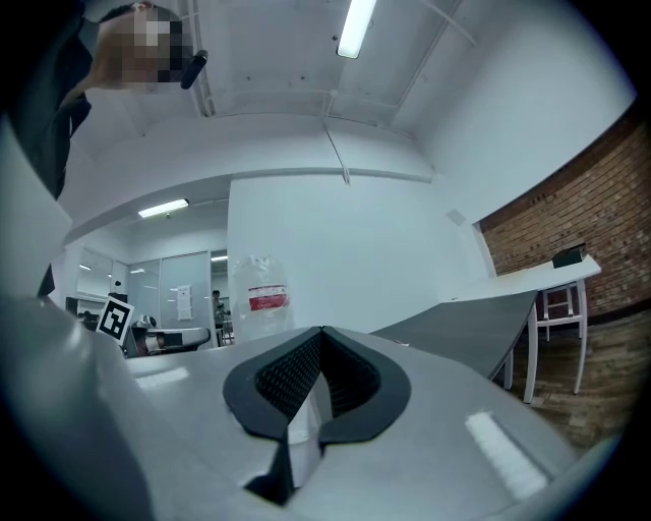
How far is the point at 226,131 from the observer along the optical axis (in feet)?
3.99

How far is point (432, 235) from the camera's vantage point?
1.31 meters

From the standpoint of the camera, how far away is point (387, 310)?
1012 mm

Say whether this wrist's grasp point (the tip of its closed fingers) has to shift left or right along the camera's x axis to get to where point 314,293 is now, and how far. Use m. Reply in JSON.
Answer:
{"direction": "left", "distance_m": 0.057}

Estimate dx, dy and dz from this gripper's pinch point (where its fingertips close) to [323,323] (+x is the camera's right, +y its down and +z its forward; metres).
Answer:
(0.001, 0.372, 0.815)

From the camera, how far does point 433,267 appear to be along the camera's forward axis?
1200 millimetres

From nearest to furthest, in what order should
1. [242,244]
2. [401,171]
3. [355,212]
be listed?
[242,244] → [355,212] → [401,171]

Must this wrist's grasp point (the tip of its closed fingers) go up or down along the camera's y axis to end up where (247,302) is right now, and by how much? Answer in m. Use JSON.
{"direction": "down", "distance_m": 0.151}

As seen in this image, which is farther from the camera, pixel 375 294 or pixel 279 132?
pixel 279 132

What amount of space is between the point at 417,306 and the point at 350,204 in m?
0.98

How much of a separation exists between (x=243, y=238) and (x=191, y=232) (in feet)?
9.39

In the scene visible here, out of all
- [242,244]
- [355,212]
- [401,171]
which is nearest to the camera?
[242,244]

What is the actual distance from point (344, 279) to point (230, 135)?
178.7 cm

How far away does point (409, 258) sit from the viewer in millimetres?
1173

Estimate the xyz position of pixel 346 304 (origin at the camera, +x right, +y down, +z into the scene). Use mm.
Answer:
(141, 324, 980)

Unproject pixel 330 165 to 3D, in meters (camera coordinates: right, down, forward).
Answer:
(0.046, -0.799, 1.256)

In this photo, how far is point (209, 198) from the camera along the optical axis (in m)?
2.24

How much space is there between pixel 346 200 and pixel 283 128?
110.3cm

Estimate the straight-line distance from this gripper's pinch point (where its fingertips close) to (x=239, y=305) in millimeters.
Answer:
663

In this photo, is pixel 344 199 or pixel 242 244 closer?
pixel 242 244

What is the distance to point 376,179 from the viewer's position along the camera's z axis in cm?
138.6

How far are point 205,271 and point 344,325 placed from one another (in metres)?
2.94

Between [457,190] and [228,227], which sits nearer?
[228,227]

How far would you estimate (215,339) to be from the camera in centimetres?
222.6

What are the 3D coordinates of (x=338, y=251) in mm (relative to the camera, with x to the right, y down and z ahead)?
(94, -25, 1078)

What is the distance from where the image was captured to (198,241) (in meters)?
2.67

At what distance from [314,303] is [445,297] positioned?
3.726 ft
